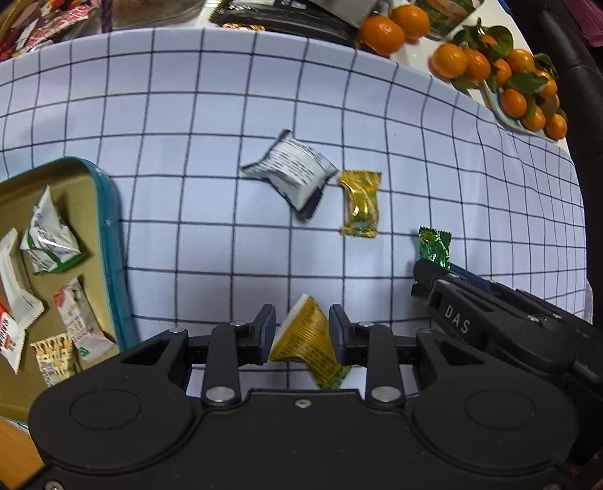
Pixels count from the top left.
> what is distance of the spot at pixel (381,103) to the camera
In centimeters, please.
That's 22.4 cm.
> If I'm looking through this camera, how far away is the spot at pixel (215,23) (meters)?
The depth is 0.189 m.
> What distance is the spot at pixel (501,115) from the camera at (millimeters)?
It's roughly 253 mm from the lens.
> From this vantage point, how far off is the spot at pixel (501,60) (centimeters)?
Depth: 23.4 cm.
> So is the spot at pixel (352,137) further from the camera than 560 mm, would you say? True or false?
False
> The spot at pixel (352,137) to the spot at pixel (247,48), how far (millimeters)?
They're about 115 mm apart.
